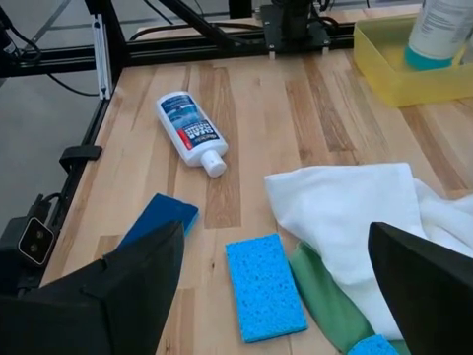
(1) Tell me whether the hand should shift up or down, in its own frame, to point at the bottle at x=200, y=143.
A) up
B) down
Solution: B
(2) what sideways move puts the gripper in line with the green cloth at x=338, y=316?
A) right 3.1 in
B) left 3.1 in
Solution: A
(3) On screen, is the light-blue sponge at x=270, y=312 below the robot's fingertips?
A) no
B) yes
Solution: B
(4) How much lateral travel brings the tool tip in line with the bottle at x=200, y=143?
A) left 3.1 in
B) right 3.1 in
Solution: A
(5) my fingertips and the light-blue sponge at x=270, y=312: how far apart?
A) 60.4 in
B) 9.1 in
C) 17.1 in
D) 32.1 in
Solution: B
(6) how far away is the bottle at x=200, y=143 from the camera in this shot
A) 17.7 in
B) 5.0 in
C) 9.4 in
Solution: A
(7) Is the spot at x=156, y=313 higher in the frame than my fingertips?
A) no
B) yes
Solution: A
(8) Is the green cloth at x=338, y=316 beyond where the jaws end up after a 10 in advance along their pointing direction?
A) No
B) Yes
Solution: A
